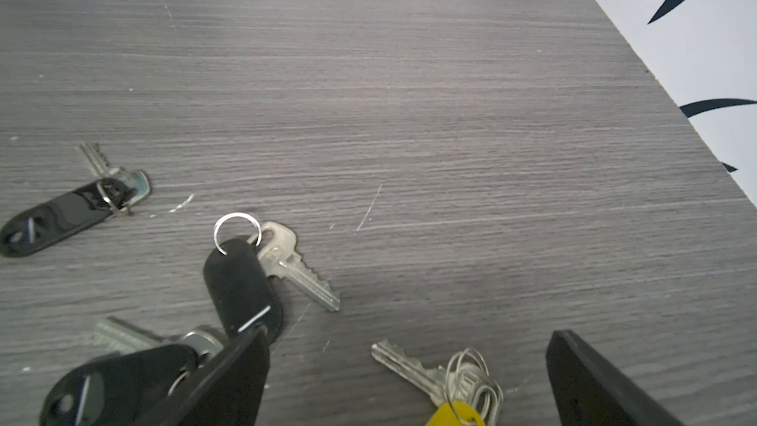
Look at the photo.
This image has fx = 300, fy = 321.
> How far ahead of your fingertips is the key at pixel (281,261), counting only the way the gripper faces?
0.047m or so.
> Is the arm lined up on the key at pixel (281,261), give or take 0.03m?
no
